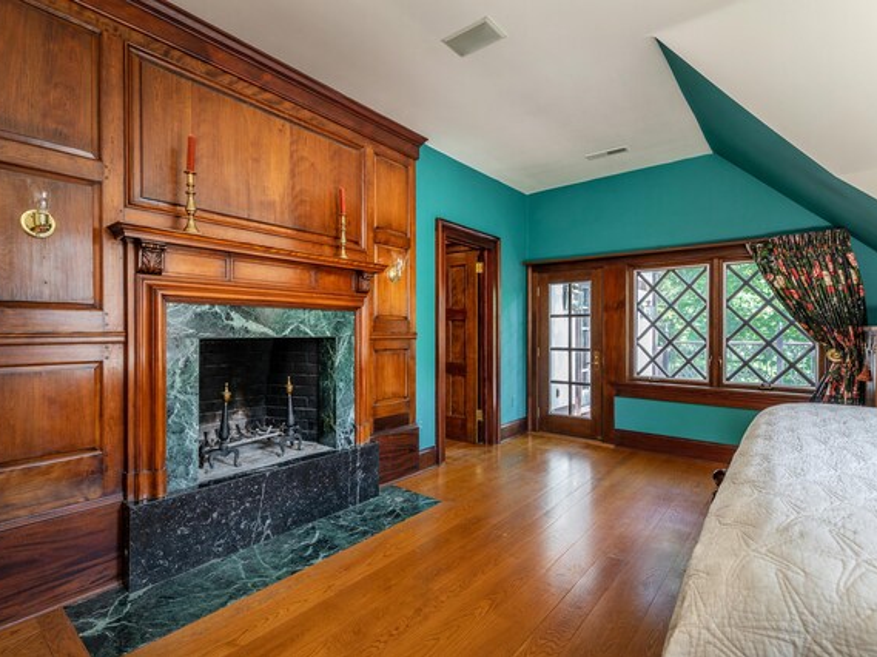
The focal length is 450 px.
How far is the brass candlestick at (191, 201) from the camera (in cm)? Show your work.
Opposite edges: (191, 170), (191, 233)
Physical span ≈ 31.3 cm
Span in pixels = 233 - 170 = 63 px
Distance from the camera = focal length * physical span / span in pixels = 450 * 31.3 / 63 = 223.6 cm
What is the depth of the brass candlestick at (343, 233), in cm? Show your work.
Opposite edges: (342, 207), (342, 259)
Physical span ≈ 34.4 cm
Span in pixels = 259 - 207 = 52 px
Distance from the camera = focal length * physical span / span in pixels = 450 * 34.4 / 52 = 297.7 cm
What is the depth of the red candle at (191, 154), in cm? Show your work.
Opposite edges: (192, 136), (190, 172)
Physical span ≈ 17.7 cm
Span in pixels = sqrt((192 - 190)^2 + (172 - 136)^2) = 36 px
Distance from the camera = focal length * physical span / span in pixels = 450 * 17.7 / 36 = 221.2 cm
